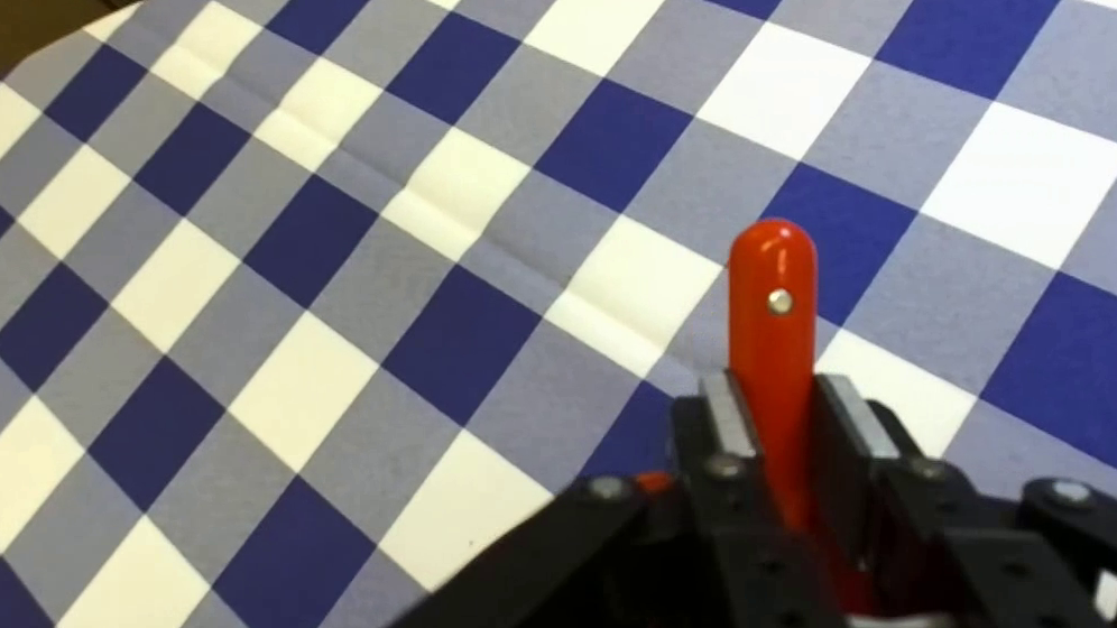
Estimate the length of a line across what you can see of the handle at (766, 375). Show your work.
True span: about 1.5 cm
Edge pixels: (734, 375), (812, 375)
Apparent span = 812 - 734 = 78 px
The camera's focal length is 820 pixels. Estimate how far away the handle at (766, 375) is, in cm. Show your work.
Depth = focal length * true span / apparent span = 820 * 1.5 / 78 = 15.8 cm
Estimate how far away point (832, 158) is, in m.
0.259
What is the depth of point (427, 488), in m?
0.252
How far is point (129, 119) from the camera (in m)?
0.364
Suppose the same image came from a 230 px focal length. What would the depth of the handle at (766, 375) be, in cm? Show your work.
Depth = focal length * true span / apparent span = 230 * 1.5 / 78 = 4.4 cm
